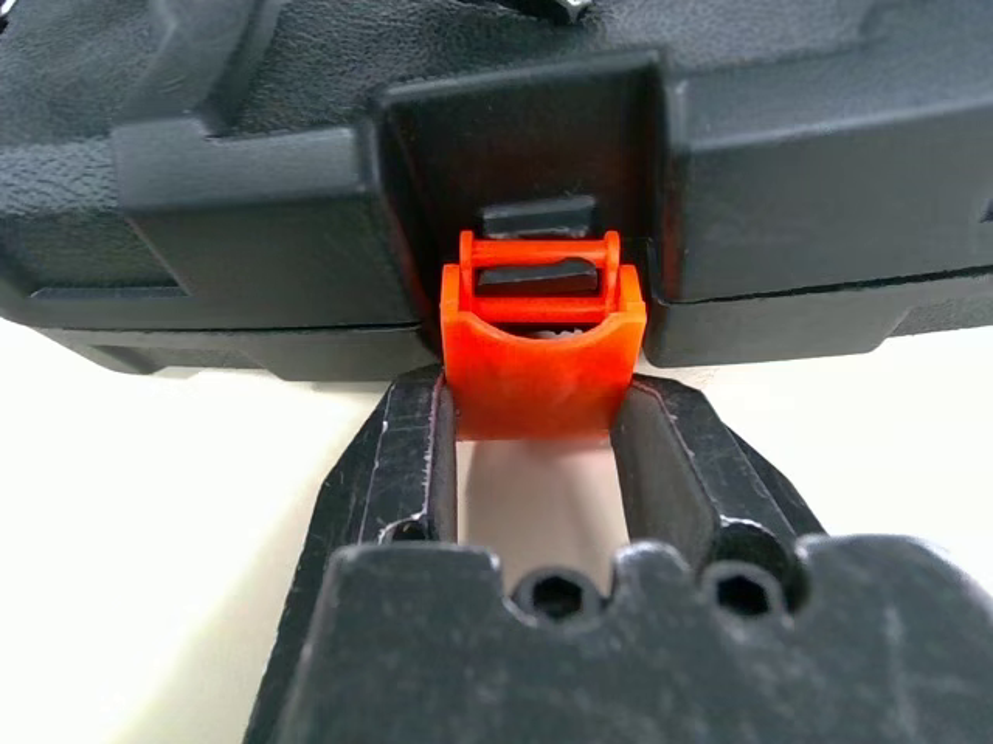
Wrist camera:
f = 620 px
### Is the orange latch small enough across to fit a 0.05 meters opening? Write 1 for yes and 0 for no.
1

